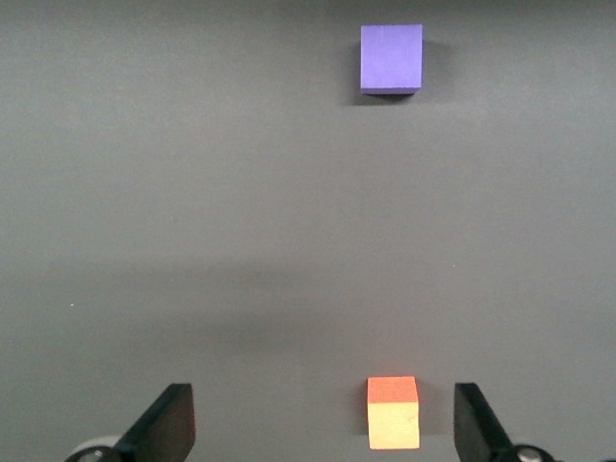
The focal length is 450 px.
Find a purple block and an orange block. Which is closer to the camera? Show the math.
Purple block: at (391, 70), depth ≈ 45.9 cm
Orange block: at (391, 394), depth ≈ 55.1 cm
Depths: 45.9 < 55.1
Closer to the camera: purple block
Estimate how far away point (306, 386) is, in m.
0.59
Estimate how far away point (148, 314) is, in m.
0.58
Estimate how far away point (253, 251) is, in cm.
55.9
